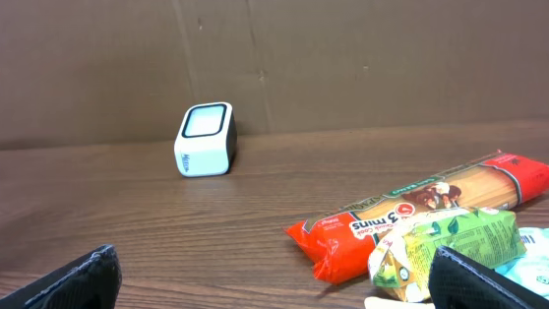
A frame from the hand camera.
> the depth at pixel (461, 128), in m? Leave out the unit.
0.561
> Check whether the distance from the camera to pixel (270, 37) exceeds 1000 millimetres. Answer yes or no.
No
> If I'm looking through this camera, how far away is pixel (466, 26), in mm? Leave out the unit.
506
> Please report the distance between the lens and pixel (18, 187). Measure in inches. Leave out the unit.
24.1
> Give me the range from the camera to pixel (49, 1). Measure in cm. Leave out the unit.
63.7
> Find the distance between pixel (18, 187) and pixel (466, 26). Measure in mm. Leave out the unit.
858
